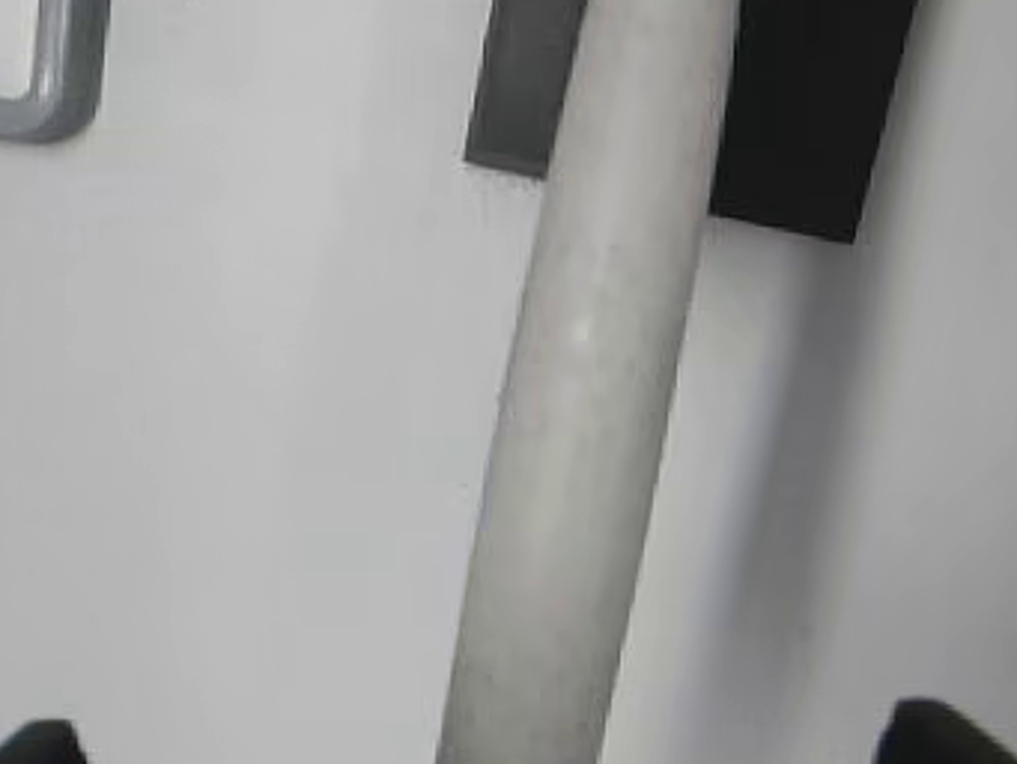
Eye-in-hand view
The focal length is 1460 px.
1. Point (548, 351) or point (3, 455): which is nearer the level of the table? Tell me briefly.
Point (3, 455) is lower.
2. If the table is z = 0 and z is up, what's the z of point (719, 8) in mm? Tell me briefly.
It's 133 millimetres up.
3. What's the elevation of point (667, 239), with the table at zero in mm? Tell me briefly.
Its height is 138 millimetres.
